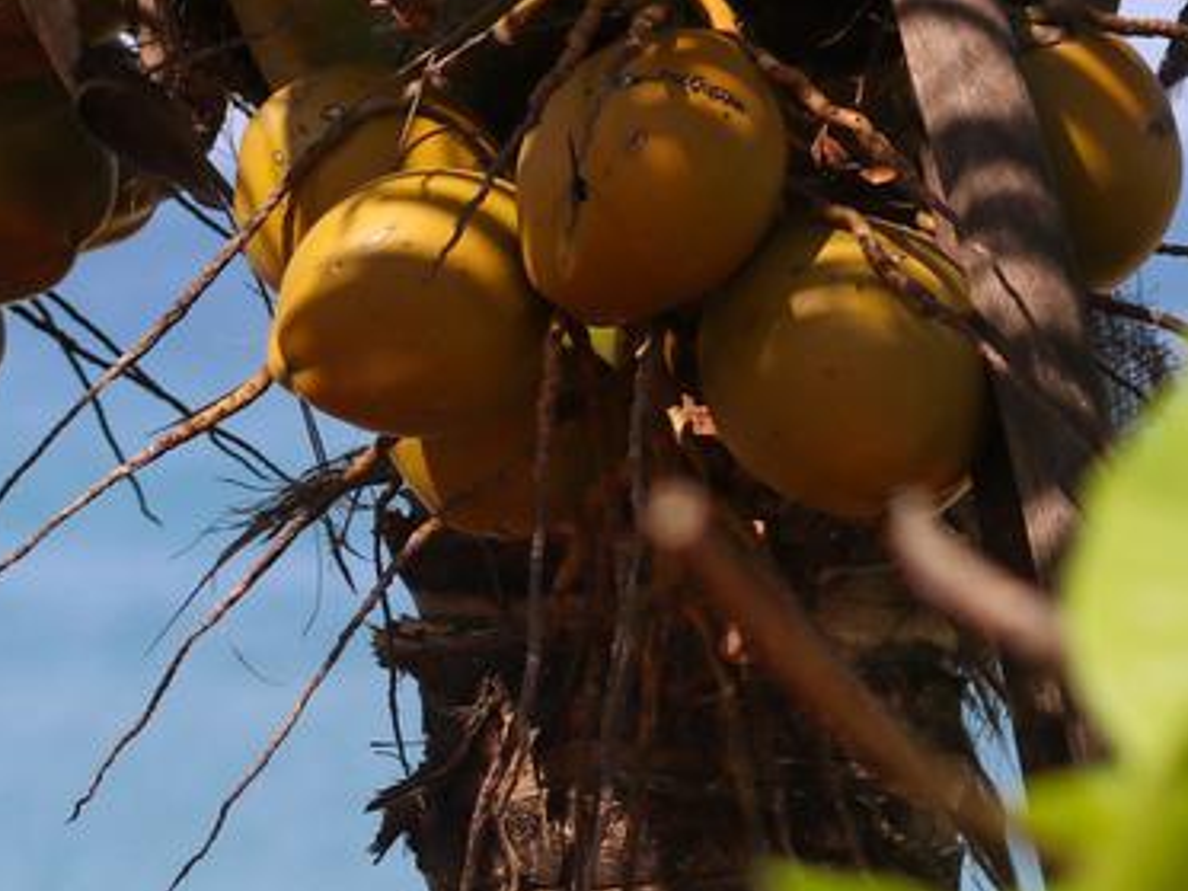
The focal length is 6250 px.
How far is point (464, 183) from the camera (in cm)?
511.7
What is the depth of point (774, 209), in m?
5.02
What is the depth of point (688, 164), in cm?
491.6
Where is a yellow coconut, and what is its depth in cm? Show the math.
Location: (844, 368)
Endpoints: (758, 257), (943, 493)
Span in the image = sqrt((943 - 758)^2 + (493 - 257)^2) = 300 px
Physical span: about 23.8 cm
Distance from the camera = focal length * physical span / span in the image = 6250 * 23.8 / 300 = 495.8 cm
